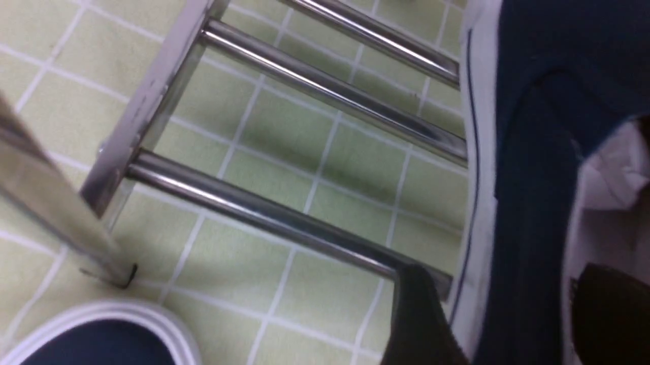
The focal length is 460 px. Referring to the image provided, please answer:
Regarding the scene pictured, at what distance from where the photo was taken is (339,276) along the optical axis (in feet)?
0.775

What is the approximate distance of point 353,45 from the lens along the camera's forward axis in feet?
0.928

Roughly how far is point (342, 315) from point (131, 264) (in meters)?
0.103

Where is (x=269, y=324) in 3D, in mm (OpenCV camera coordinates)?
(-27, 65, 219)

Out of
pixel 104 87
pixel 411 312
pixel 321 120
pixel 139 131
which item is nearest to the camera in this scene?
pixel 411 312

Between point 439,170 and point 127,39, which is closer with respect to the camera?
point 127,39

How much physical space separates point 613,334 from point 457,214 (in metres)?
0.173

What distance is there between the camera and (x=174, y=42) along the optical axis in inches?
6.03

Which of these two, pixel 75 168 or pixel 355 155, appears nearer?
pixel 75 168

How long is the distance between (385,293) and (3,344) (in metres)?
0.171

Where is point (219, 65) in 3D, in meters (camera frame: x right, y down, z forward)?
(-0.059, -0.067, 0.250)

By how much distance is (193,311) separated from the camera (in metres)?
0.210

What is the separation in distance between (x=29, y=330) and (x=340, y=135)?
0.569 ft

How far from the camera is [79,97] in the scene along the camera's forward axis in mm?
223

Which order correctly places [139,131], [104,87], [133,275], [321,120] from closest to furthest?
[139,131], [133,275], [104,87], [321,120]

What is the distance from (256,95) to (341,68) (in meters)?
0.057

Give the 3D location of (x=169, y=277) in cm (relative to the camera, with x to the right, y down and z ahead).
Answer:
(-7.2, 4.1, 21.2)

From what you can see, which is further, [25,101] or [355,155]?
[355,155]

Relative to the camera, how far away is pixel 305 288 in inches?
9.04

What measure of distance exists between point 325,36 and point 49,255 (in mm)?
188

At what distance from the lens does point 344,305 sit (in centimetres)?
23.3

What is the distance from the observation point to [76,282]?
199 millimetres

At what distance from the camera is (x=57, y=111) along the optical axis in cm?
21.8
